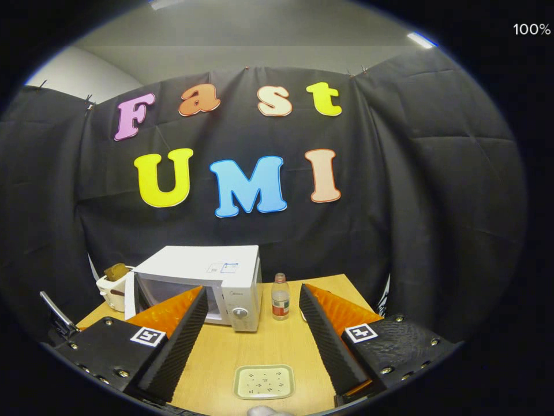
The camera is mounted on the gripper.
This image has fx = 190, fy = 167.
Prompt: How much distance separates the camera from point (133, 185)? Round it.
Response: Close to 28 in.

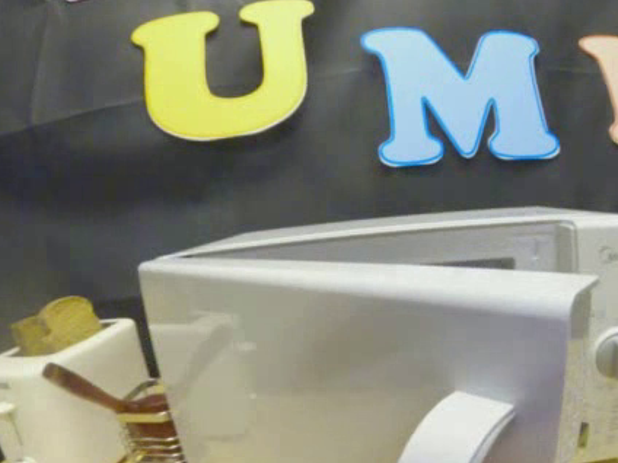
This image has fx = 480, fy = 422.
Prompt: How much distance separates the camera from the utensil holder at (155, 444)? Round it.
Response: Close to 17 in.

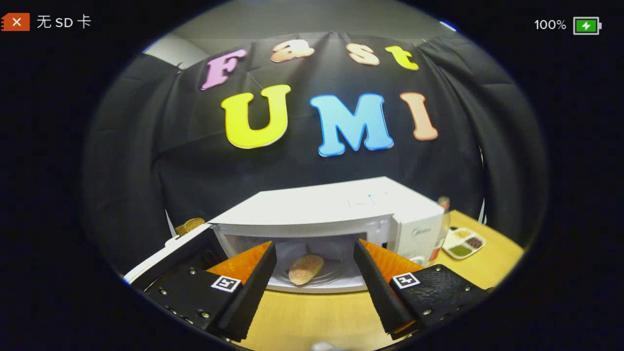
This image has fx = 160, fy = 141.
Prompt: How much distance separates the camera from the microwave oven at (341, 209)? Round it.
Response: Close to 10 in.

